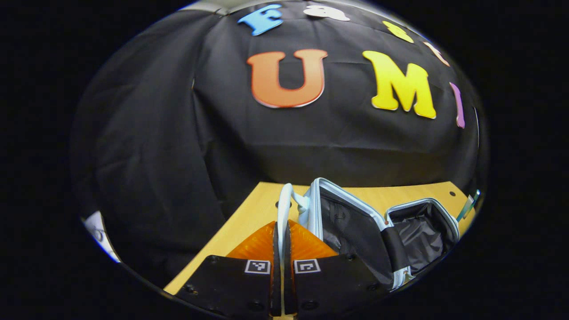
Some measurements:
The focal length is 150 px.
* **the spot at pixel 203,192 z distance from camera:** 18.9 in
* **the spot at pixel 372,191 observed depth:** 18.2 in
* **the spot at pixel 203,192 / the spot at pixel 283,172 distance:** 13.1 in
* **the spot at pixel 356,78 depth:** 14.0 in
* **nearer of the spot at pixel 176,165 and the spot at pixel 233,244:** The spot at pixel 233,244
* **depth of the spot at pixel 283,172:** 20.8 in
